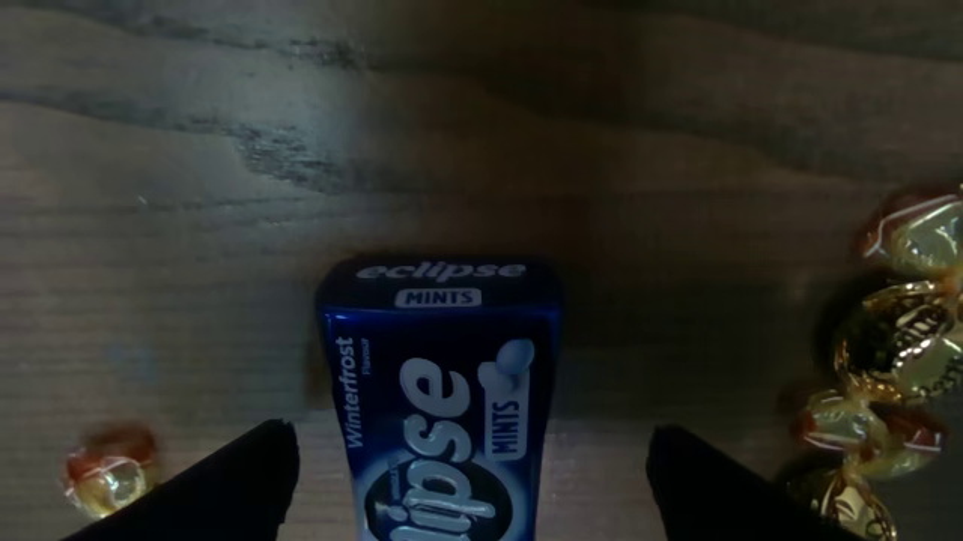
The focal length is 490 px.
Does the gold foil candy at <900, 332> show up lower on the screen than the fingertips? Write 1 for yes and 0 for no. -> 0
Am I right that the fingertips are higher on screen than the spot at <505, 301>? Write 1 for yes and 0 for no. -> 0
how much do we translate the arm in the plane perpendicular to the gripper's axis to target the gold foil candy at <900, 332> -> 3 in right, 1 in up
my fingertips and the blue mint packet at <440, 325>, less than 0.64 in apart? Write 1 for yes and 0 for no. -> 0
